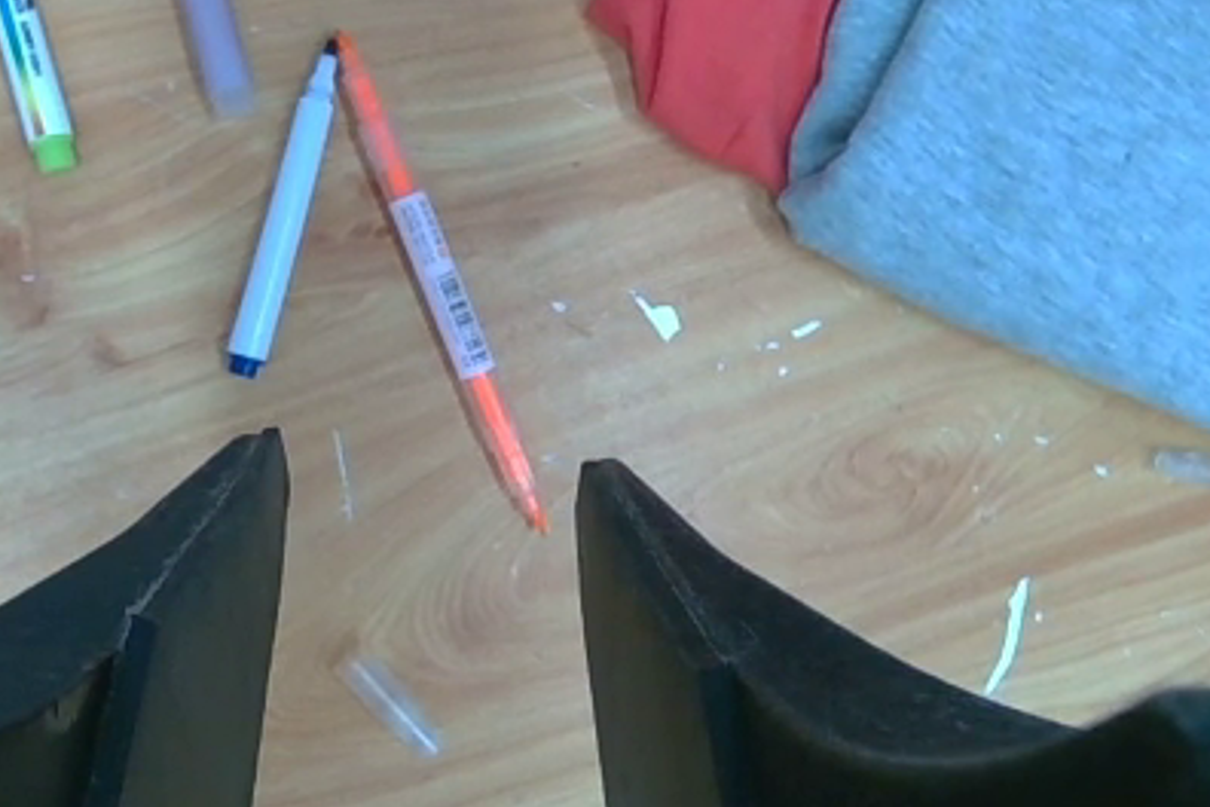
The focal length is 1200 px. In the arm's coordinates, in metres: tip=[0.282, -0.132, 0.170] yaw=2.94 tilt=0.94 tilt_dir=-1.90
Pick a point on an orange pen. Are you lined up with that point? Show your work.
Orange pen: pixel (450, 313)
Going straight down, the gripper lands at: (330, 425)
Gap right in the picture ≈ 0.029 m
Gap up in the picture ≈ 0.028 m
Picture right, in the arm's axes = (cos(yaw), sin(yaw)) = (cos(2.94), sin(2.94)) = (-0.980, 0.200)
Picture up, in the arm's axes = (-sin(yaw), cos(yaw)) = (-0.200, -0.980)
Move = gap right × picture right + gap up × picture up = 0.029 × (-0.980, 0.200) + 0.028 × (-0.200, -0.980) = (-0.034, -0.022) m
Target = tip + move = (0.282, -0.132) + (-0.034, -0.022) = (0.248, -0.154) m
Length of the move = √((-0.034)² + (-0.022)²) = 0.040 m
Lined up (within 0.02 m)? 0.040 ≥ 0.02, so no
